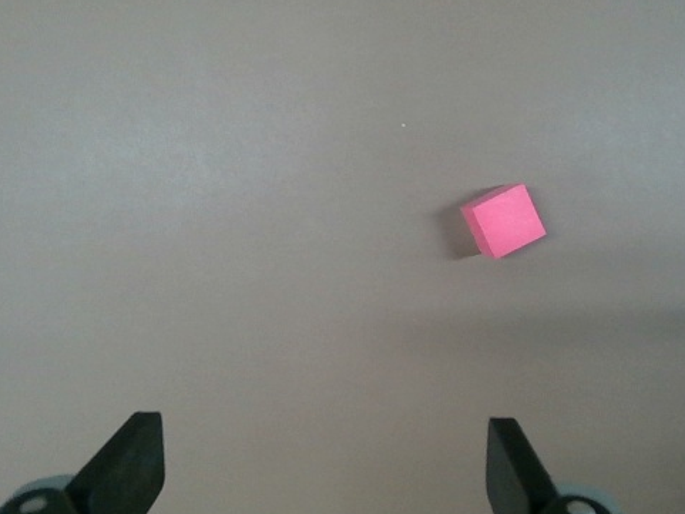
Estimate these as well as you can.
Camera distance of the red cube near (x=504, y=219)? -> ~56.2 cm
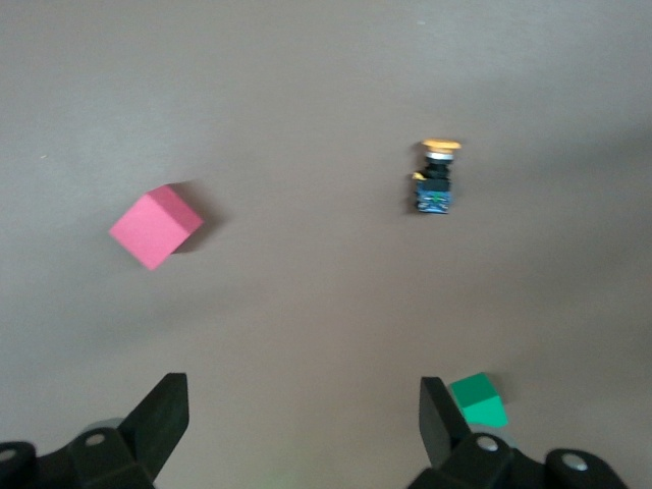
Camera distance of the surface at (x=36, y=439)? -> ~54.3 cm
